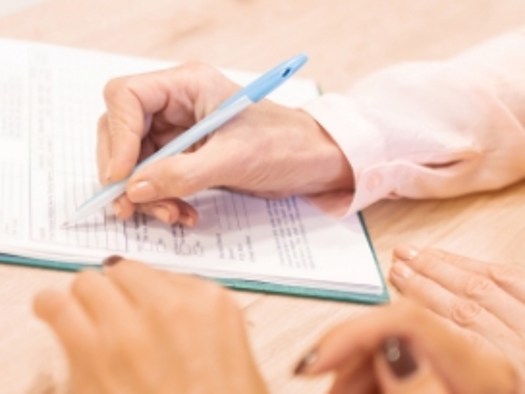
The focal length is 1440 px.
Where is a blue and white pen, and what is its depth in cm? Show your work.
Position in the image: (197, 132)
Opposite edges: (62, 225), (307, 56)
Size in the image = √((307 − 62)² + (225 − 56)²) = 298 px
Real size ≈ 14.8 cm
Depth = focal length × real size ÷ size in the image = 1440 × 14.8 ÷ 298 = 71.5 cm
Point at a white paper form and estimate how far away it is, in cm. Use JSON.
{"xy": [41, 167], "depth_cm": 73.7}
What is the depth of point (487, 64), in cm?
83.9
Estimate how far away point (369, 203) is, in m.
0.77
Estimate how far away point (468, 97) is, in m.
0.82
